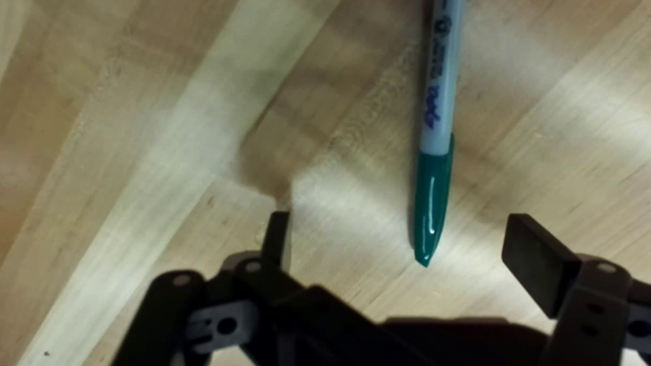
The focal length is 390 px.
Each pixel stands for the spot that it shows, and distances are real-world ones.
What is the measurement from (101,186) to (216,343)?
84 millimetres

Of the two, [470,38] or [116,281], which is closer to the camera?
[470,38]

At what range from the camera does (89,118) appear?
144 millimetres

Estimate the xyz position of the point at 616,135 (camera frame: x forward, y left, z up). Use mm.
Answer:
(148, -111, 18)

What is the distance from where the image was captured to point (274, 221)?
0.14 m

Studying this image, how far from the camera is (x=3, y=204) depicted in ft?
0.52

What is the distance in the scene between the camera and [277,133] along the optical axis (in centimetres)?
14.7

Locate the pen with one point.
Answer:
(438, 105)

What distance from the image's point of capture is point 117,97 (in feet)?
0.46

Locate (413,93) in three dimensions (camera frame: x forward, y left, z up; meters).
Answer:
(0.141, -0.032, 0.032)

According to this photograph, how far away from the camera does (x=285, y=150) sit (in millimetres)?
150

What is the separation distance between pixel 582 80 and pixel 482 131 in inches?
1.49

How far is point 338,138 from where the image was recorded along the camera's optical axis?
0.485 ft

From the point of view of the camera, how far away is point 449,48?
5.06 inches

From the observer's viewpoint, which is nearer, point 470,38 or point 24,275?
point 470,38

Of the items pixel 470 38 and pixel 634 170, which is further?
pixel 634 170

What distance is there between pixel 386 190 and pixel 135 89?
100 millimetres
